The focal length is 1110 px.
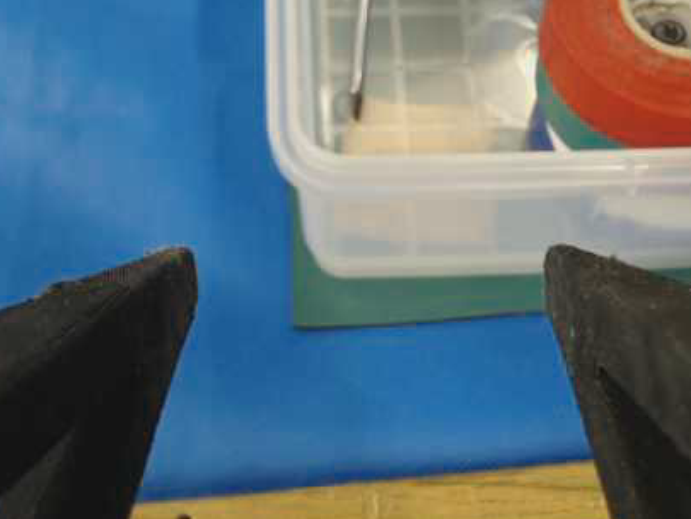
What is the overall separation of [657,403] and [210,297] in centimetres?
23.5

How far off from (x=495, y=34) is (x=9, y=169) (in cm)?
16.7

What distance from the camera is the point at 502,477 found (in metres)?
0.302

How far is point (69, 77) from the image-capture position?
371mm

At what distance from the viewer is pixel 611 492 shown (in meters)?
0.129

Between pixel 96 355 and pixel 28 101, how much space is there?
26.7cm

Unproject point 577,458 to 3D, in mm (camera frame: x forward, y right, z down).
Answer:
(312, 65, 56)

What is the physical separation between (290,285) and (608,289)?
21.6 cm

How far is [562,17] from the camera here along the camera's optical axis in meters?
0.284

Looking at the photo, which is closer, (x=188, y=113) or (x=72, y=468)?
(x=72, y=468)

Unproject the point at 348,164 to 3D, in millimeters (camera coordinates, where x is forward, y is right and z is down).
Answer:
(266, 1, -23)

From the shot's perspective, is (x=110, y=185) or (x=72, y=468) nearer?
(x=72, y=468)

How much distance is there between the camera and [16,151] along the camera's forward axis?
1.173 feet

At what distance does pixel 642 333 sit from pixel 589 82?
0.175 m

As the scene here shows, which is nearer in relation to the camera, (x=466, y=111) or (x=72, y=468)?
(x=72, y=468)

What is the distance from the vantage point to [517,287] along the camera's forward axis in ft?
1.101

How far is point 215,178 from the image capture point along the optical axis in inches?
13.90

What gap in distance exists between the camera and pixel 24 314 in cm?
11.9

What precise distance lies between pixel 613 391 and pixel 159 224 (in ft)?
0.768

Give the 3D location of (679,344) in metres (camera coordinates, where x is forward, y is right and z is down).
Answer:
(0.105, 0.032, 0.008)

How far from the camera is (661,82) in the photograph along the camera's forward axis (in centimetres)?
27.3
